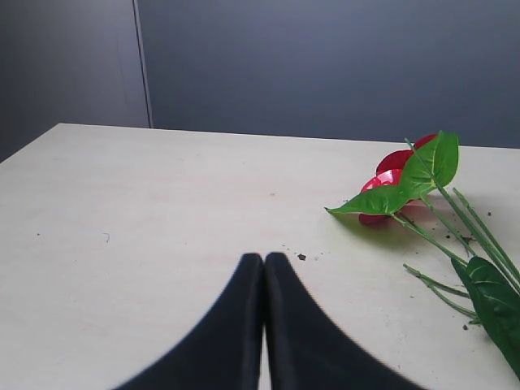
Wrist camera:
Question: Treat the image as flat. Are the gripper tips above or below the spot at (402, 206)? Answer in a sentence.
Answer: The gripper tips appear below the spot at (402, 206) in the image.

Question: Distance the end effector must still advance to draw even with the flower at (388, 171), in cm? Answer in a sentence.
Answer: The gripper's remaining advance to be level with the flower at (388, 171) is 35.8 centimetres.

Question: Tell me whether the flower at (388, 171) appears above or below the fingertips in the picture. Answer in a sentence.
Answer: In the picture, the flower at (388, 171) is above the fingertips.

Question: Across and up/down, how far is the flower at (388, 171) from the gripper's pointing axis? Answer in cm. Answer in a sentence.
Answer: The sideways and vertical offset from the gripper's axis to the flower at (388, 171) is 15.6 centimetres to the right and 9.2 centimetres down.

